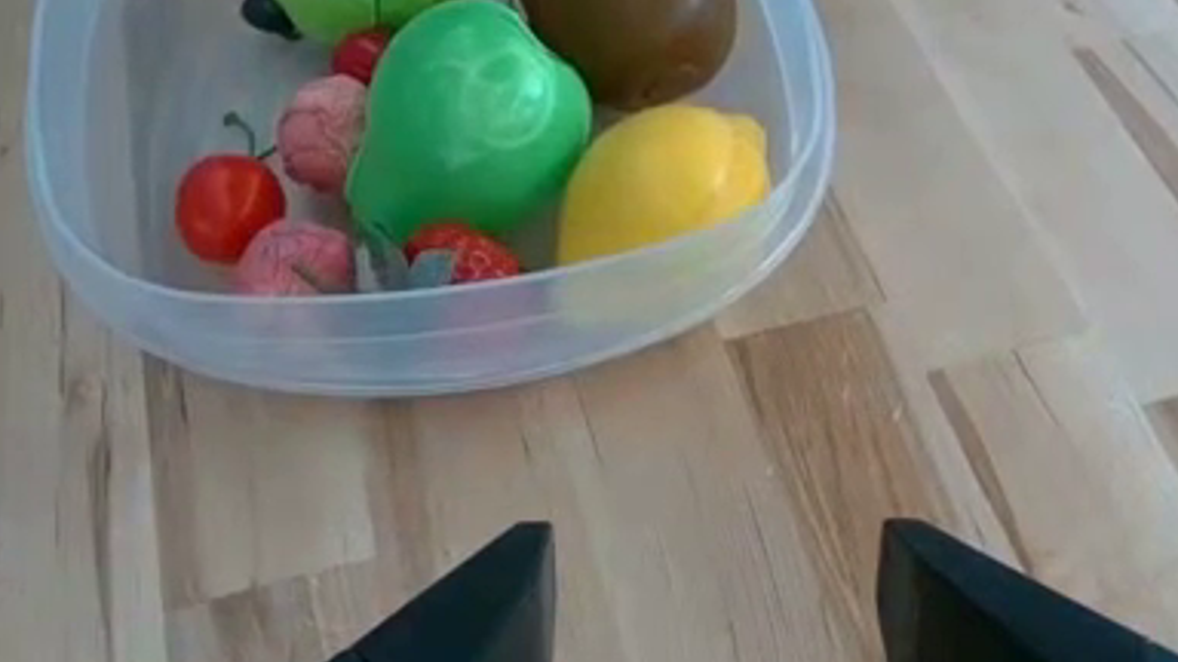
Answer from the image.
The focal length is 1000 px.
the yellow lemon at pixel (667, 176) max extent: 4.6cm.
measured distance the tupperware at pixel (148, 62) to the yellow lemon at pixel (667, 176): 16.2cm.
